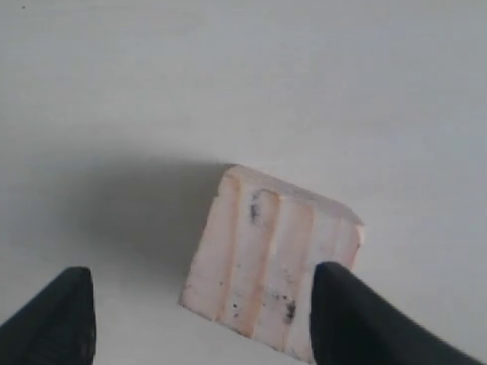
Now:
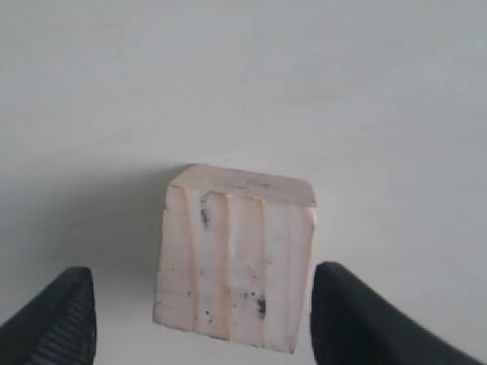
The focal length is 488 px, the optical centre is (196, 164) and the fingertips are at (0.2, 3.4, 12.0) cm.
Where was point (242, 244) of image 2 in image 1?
[284, 246]
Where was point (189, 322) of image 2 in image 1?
[214, 311]
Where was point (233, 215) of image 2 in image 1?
[281, 216]
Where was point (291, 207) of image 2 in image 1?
[341, 221]
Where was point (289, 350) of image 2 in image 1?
[308, 360]
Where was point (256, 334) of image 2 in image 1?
[279, 338]
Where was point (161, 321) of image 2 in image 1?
[187, 305]
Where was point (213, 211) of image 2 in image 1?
[263, 208]
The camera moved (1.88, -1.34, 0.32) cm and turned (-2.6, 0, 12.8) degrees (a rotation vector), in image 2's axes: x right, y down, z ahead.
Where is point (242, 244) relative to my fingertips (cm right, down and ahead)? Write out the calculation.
In image 1: (284, 246)
Lens distortion: small
With the camera's turn undone = (284, 246) rotated by (2.6, 0, -12.8) degrees = (297, 202)
Disparity in x = 297 - 242 = 55 px
Pixels from centre = 297 - 196 = 101 px
Depth = (focal length * move right - pixels from centre * move ahead) / disparity = (488 * 1.88 - 101 * 0.32) / 55 = (917.44 - 32.32) / 55 = 885.12 / 55 = 16.1 cm
Right of the camera = (x - centre x) * depth / focal length = (242 - 196) * 16.1 / 488 = 1.5 cm
Down from the camera = (y - centre y) * depth / focal length = (244 - 164) * 16.1 / 488 = 2.6 cm
From the fingertips = (right, down, depth) - fingertips = (1.5, 2.6, 16.1) - (0.2, 3.4, 12.0) = (1.3, -0.8, 4.1) cm
Between the fingers? no
